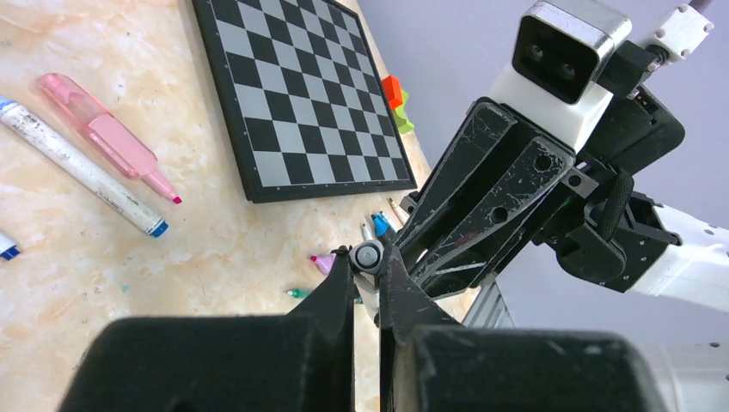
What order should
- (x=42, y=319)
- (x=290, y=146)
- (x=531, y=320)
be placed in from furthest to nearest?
1. (x=531, y=320)
2. (x=290, y=146)
3. (x=42, y=319)

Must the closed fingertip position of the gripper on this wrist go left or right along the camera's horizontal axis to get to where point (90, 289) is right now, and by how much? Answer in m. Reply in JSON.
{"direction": "left", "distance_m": 0.179}

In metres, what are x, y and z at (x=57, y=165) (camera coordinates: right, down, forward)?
(-0.206, -0.027, 0.242)

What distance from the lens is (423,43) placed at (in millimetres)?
711

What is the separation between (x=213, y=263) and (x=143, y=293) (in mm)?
58

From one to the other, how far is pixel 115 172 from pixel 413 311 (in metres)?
0.274

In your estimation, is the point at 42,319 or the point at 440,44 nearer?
the point at 42,319

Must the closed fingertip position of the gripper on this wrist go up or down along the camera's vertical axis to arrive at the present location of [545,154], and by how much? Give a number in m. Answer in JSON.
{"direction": "up", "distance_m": 0.045}

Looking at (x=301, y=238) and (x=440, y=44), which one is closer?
(x=301, y=238)

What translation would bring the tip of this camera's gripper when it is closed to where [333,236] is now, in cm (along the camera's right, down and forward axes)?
(-4.3, 1.6, 28.2)

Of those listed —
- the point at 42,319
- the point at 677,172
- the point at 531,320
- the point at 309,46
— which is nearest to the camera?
the point at 42,319

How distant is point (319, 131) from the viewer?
438mm

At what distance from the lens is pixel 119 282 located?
0.248 metres

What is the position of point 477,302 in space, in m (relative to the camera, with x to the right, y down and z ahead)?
(0.195, 0.176, 0.676)

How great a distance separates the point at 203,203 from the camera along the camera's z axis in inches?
12.42

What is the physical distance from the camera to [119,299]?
24.5 cm

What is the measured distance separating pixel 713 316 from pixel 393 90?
2.095 ft

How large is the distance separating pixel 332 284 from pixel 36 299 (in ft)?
0.714

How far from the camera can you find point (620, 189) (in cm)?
24.7

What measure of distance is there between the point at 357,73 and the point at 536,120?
404 millimetres

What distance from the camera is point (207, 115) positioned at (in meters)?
0.348

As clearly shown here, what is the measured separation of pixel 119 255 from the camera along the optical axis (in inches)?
9.96

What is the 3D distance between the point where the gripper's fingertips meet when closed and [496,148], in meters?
0.094

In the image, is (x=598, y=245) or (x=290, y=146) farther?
(x=290, y=146)

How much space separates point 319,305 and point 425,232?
0.113 meters

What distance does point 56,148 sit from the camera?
0.765 feet

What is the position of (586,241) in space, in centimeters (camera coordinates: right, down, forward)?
(15.0, 2.5, 25.6)
